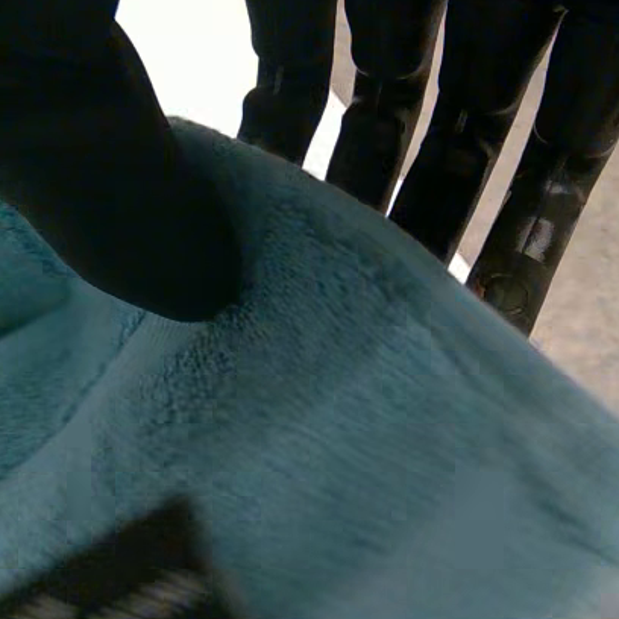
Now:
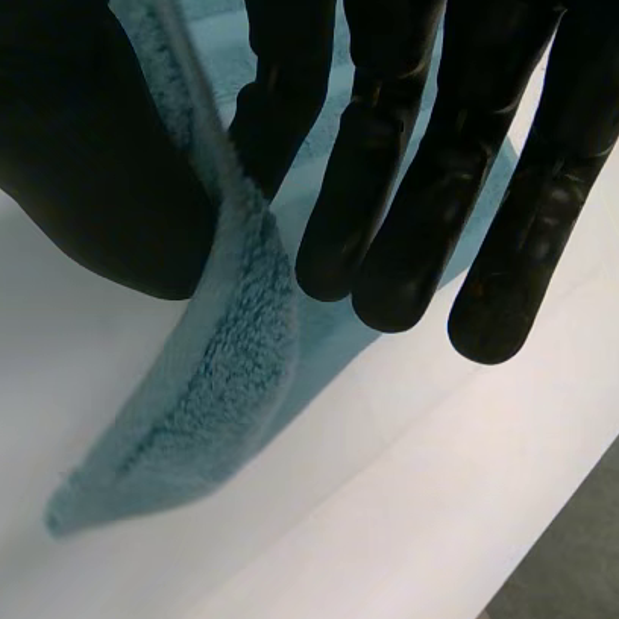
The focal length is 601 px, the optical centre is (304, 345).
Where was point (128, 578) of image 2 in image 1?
out of view
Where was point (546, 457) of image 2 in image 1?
out of view
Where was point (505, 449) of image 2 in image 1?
out of view
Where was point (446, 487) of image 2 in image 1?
out of view
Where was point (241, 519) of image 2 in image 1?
out of view
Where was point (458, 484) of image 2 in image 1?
out of view
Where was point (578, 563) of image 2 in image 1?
out of view
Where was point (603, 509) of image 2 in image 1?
out of view
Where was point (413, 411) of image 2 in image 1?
out of view
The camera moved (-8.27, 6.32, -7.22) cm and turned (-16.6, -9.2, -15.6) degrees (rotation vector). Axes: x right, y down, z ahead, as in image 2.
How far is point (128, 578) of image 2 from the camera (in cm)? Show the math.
Same point in image 1: out of view, so can't triangulate
Estimated depth ≈ 25.4 cm
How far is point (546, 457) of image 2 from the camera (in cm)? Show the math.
Same point in image 1: out of view, so can't triangulate
Estimated depth ≈ 42.9 cm
